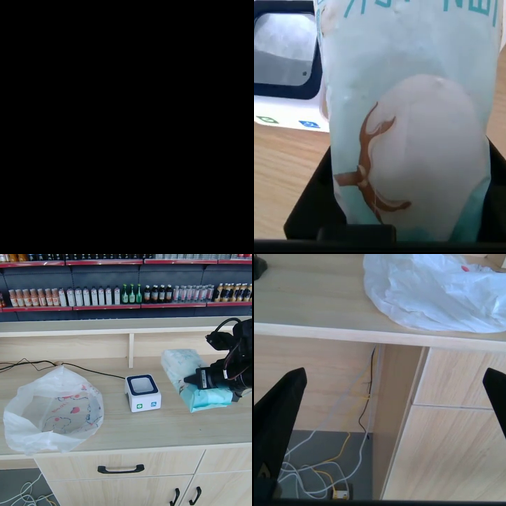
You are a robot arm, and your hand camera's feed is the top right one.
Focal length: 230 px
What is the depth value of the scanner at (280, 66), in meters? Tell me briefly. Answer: The distance between the lens and the scanner at (280, 66) is 0.208 meters.
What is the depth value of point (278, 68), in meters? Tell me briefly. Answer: The distance between the lens and point (278, 68) is 0.208 meters.
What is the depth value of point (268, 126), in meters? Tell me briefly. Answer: The distance between the lens and point (268, 126) is 0.259 meters.
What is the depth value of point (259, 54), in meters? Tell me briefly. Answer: The distance between the lens and point (259, 54) is 0.213 meters.
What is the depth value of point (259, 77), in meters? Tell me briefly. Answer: The distance between the lens and point (259, 77) is 0.209 meters.
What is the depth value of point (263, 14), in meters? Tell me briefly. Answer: The distance between the lens and point (263, 14) is 0.215 meters.
